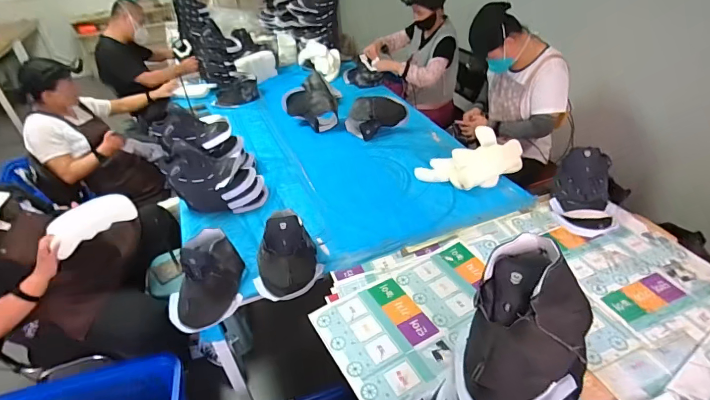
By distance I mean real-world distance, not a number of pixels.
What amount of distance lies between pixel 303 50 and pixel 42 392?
7.526 ft

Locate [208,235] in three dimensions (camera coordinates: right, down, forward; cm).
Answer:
(-43.8, 10.6, 118.7)

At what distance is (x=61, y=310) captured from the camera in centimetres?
140.0

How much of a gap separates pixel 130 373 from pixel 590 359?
1.566 m

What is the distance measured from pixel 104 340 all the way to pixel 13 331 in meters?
0.272

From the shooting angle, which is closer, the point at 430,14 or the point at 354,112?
the point at 354,112

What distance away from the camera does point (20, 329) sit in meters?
1.312

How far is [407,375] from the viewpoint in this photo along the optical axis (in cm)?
93.4

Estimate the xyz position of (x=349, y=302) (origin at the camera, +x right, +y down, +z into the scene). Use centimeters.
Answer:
(-1.5, 28.6, 111.6)

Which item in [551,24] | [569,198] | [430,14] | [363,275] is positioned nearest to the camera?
[363,275]

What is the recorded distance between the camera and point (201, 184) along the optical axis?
142.4cm

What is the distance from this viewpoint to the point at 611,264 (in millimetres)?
1181

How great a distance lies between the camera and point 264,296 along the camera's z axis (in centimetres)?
114.8

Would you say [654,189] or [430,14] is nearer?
[654,189]

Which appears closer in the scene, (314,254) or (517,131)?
(314,254)

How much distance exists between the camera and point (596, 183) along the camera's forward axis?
4.318 feet

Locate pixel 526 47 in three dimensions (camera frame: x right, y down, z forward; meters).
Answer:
(0.763, -0.679, 1.773)

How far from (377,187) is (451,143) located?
504mm

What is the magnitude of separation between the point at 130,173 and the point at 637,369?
226.6 centimetres

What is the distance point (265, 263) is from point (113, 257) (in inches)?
34.11

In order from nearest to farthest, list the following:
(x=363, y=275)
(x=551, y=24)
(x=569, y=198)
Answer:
(x=363, y=275) < (x=569, y=198) < (x=551, y=24)

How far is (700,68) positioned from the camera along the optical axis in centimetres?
131.0

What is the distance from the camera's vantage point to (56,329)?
1388 mm
